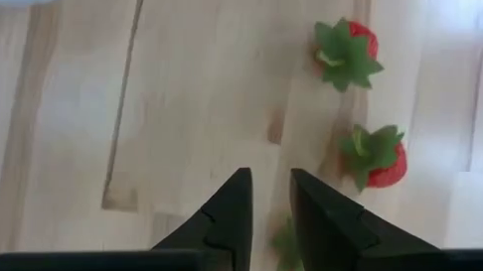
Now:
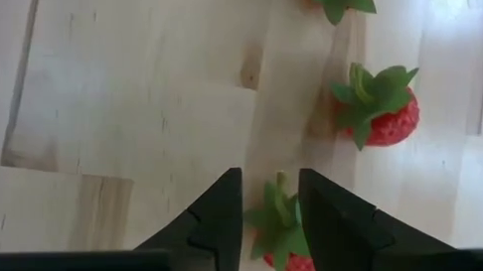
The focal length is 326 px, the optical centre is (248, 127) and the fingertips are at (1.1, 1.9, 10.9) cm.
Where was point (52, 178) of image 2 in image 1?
[134, 216]
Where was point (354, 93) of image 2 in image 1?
[354, 148]
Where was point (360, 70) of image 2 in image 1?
[359, 131]
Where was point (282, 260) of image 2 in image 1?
out of view
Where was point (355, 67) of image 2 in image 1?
[356, 127]
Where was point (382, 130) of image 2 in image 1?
[377, 178]
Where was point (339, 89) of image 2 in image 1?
[344, 142]
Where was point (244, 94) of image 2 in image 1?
[271, 148]
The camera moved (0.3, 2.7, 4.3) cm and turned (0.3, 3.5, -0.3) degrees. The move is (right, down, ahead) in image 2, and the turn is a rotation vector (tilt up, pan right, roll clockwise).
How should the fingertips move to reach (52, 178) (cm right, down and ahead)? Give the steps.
Same point in image 1: (134, 216)
Lens distortion: small
Corrected for the turn = (134, 216) rotated by (-0.3, -3.5, 0.3) degrees = (110, 219)
Disparity in x = 110 − 52 = 58 px
Pixels from centre = 110 − 248 = -138 px
Depth = (focal length × move right − pixels from centre × move ahead) ÷ disparity = (326 × 0.3 − (-138) × 4.3) ÷ 58 = (97.8 − (-593.4)) ÷ 58 = 691.2 ÷ 58 = 11.9 cm
Right of the camera = (x − centre x) × depth ÷ focal length = (52 − 248) × 11.9 ÷ 326 = -7.2 cm
Down from the camera = (y − centre y) × depth ÷ focal length = (178 − 127) × 11.9 ÷ 326 = 1.9 cm
From the fingertips = (right, down, depth) − fingertips = (-7.2, 1.9, 11.9) − (1.1, 1.9, 10.9) = (-8.3, 0.0, 1.0) cm
Between the fingers? no
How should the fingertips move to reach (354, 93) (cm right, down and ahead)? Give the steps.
Same point in image 1: (354, 148)
Lens distortion: small
Corrected for the turn = (354, 148) rotated by (-0.3, -3.5, 0.3) degrees = (332, 150)
Disparity in y = 150 − 93 = 57 px
Pixels from centre = 150 − 127 = 23 px
Depth = (focal length × move down − pixels from centre × move ahead) ÷ disparity = (326 × 2.7 − 23 × 4.3) ÷ 57 = (880.2 − 98.9) ÷ 57 = 781.3 ÷ 57 = 13.7 cm
Right of the camera = (x − centre x) × depth ÷ focal length = (354 − 248) × 13.7 ÷ 326 = 4.5 cm
Down from the camera = (y − centre y) × depth ÷ focal length = (93 − 127) × 13.7 ÷ 326 = -1.4 cm
From the fingertips = (right, down, depth) − fingertips = (4.5, -1.4, 13.7) − (1.1, 1.9, 10.9) = (3.4, -3.3, 2.8) cm
Between the fingers? no
